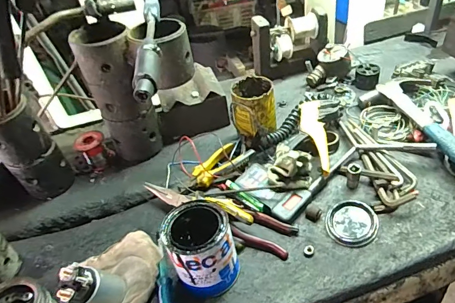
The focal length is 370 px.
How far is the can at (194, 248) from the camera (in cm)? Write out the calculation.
Edges: (200, 200), (200, 296)
Actual size across the view ≈ 12.7 cm
Apparent size = 296 − 200 = 96 px
Depth = focal length × actual size / apparent size = 370 × 12.7 / 96 = 48.9 cm
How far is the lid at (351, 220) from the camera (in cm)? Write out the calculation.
Edges: (325, 223), (379, 223)
Actual size across the view ≈ 8.1 cm
Apparent size = 379 − 325 = 54 px
Depth = focal length × actual size / apparent size = 370 × 8.1 / 54 = 55.5 cm
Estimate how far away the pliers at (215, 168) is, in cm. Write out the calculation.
Edges: (192, 189), (251, 148)
Actual size across the view ≈ 12.2 cm
Apparent size = √((251 − 192)² + (189 − 148)²) = 72 px
Depth = focal length × actual size / apparent size = 370 × 12.2 / 72 = 62.7 cm
